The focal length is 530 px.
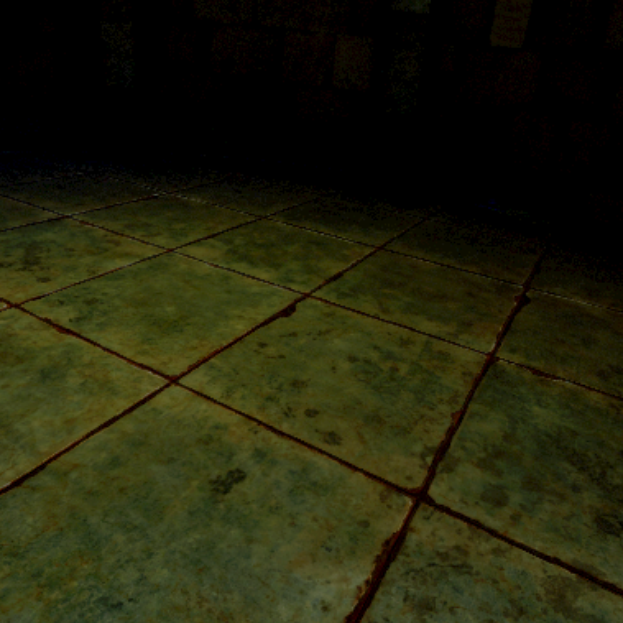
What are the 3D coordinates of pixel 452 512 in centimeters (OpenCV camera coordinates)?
(47, 64, 185)

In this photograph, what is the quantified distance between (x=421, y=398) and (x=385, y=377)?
204 mm

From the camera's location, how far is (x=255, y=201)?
5.04m

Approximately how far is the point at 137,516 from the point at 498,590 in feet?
3.55

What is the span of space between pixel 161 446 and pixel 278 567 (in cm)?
64

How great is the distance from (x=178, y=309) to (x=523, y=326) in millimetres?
1983

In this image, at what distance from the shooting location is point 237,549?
1.66m

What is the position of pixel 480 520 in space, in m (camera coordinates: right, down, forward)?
(0.55, 0.66, 1.83)

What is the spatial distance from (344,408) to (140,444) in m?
0.81

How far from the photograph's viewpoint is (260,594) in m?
1.55

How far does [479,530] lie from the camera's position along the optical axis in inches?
70.5

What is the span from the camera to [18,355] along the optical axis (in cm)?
243

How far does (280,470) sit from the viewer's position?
6.39 feet

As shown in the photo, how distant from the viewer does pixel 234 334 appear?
2.75m

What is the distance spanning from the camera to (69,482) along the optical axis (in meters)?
1.83

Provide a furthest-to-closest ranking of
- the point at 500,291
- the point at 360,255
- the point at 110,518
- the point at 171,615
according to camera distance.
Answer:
the point at 360,255 > the point at 500,291 > the point at 110,518 > the point at 171,615

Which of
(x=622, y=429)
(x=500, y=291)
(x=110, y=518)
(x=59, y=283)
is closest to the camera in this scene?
(x=110, y=518)

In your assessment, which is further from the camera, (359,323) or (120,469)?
(359,323)

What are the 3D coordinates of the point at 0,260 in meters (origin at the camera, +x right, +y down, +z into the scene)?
(-1.94, -0.34, 3.33)

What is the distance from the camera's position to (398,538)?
1740 mm

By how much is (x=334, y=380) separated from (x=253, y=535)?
2.88 feet

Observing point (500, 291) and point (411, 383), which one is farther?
point (500, 291)
